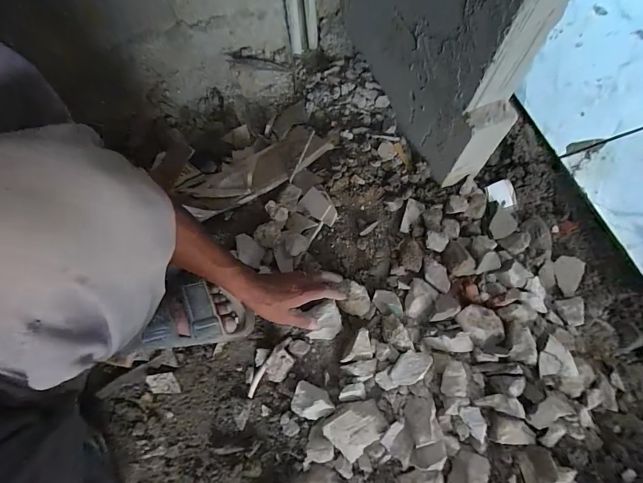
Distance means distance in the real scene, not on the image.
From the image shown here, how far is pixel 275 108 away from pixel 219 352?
59.4cm

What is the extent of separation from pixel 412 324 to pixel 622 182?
0.443 metres

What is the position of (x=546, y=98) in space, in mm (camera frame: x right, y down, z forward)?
(426, -270, 630)

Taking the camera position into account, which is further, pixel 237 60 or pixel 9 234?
pixel 237 60

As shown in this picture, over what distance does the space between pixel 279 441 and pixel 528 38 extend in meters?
0.636

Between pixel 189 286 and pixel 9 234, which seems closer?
pixel 9 234

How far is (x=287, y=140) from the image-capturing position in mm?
725

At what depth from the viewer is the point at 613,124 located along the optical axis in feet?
2.020

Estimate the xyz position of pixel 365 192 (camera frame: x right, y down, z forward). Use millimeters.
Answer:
(86, -96, 650)

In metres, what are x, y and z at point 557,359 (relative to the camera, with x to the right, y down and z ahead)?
(0.361, 0.180, 0.508)

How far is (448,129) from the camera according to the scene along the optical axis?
550 mm

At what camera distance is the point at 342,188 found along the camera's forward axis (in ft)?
2.132

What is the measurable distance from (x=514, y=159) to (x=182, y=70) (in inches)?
29.32

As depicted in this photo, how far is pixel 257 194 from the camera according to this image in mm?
635

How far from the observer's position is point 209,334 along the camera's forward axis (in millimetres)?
505

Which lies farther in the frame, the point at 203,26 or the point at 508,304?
the point at 203,26

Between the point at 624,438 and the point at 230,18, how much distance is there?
1.040 m

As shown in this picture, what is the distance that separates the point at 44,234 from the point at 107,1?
2.355 ft

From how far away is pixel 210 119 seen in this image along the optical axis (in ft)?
2.752

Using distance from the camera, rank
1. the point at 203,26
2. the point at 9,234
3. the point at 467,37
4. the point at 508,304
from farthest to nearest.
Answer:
1. the point at 203,26
2. the point at 508,304
3. the point at 467,37
4. the point at 9,234

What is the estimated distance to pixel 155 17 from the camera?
688 millimetres

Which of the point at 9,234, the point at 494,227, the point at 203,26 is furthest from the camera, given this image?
the point at 203,26

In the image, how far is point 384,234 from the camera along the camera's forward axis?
0.618 meters
